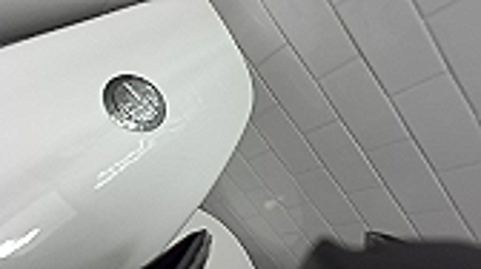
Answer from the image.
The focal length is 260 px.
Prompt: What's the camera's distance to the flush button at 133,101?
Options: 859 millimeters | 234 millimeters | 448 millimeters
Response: 234 millimeters

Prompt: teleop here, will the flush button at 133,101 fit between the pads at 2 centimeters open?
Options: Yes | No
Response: No

